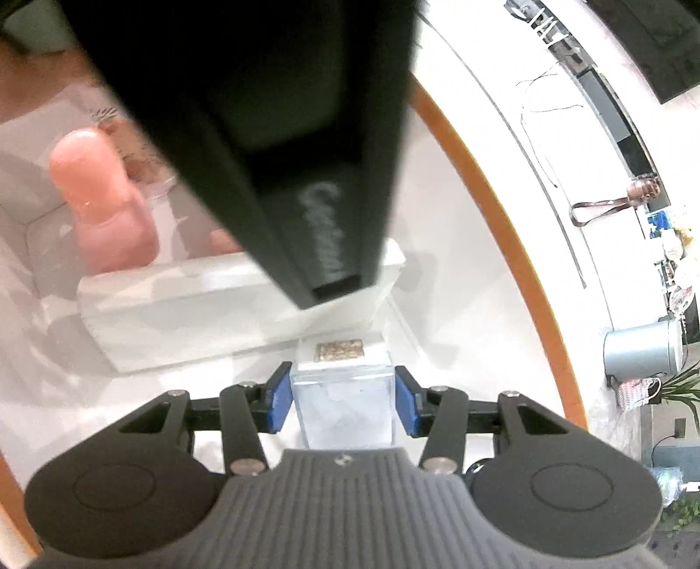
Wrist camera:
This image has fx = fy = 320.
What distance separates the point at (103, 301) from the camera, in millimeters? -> 107 mm.
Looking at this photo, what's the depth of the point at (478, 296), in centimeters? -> 17.3 cm.
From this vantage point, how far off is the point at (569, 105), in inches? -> 40.2 in.
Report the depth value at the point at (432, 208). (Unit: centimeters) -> 17.3 cm.
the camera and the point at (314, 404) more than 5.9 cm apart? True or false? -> True.
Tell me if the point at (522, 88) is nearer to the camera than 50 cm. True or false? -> False.
